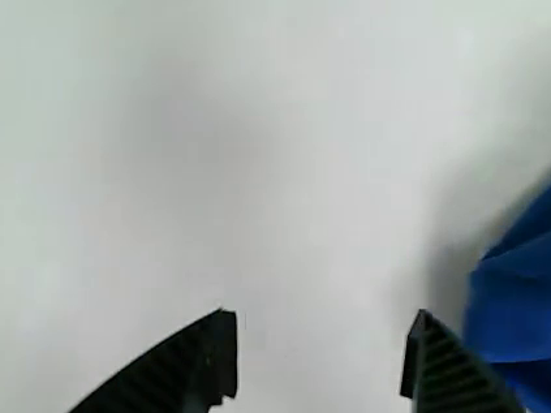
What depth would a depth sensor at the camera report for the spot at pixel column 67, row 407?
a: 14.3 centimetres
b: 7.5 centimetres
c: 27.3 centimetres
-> c: 27.3 centimetres
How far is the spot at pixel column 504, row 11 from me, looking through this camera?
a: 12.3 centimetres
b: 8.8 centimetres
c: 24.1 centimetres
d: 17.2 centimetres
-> c: 24.1 centimetres
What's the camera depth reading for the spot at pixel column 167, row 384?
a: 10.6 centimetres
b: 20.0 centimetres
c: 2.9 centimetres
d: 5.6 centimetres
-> a: 10.6 centimetres
